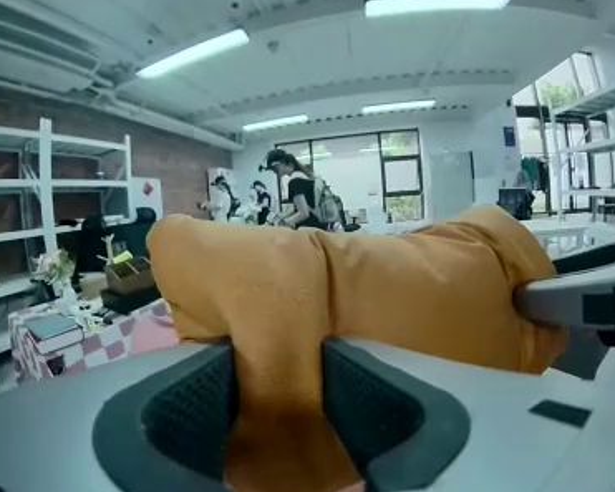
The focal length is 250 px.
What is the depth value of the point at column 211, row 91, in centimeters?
About 323.3 centimeters.
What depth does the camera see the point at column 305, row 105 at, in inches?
About 154.9 inches.
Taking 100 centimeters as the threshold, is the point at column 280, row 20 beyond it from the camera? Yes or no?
Yes.
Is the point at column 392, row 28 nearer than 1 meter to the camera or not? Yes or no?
No.
